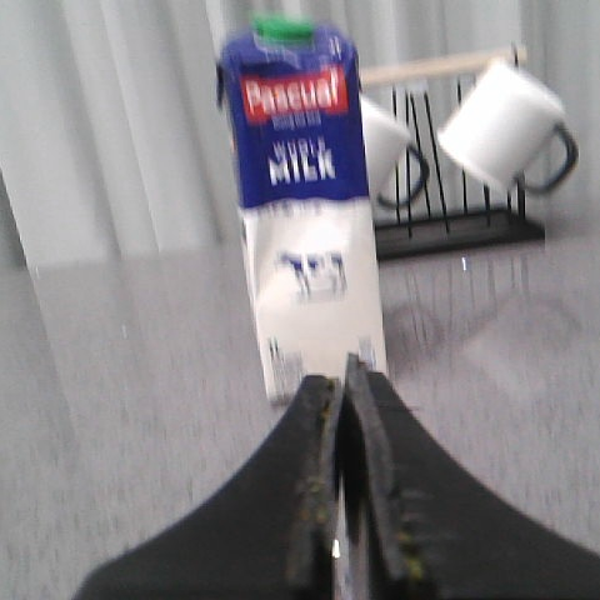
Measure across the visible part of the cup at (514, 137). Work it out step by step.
Actual span ≈ 9.7 cm
Opposite edges: (483, 180), (550, 90)
Span in the image = √((550 - 483)² + (180 - 90)²) = 112 px
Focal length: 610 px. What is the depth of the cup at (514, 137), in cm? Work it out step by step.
Depth = focal length × actual span / span in the image = 610 × 9.7 / 112 = 52.8 cm
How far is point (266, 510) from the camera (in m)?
0.068
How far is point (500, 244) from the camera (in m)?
0.621
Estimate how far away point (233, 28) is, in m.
0.706
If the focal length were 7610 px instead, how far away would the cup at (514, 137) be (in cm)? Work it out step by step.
Depth = focal length × actual span / span in the image = 7610 × 9.7 / 112 = 659.1 cm
